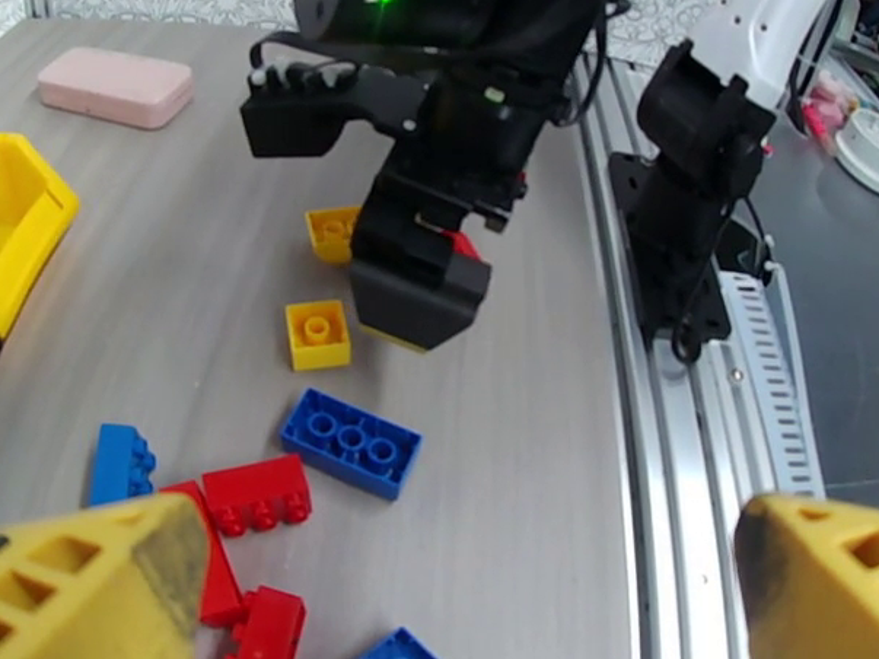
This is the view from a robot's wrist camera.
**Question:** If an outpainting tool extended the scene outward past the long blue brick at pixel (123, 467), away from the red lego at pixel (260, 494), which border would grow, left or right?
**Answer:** Left.

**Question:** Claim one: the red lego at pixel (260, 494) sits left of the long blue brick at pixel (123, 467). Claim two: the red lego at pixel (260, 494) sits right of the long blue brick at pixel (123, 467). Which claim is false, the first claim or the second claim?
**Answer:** The first claim.

